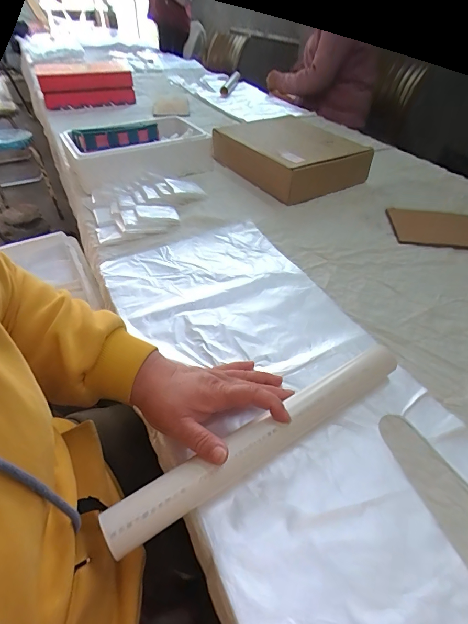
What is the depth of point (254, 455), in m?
0.339
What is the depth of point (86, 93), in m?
1.295
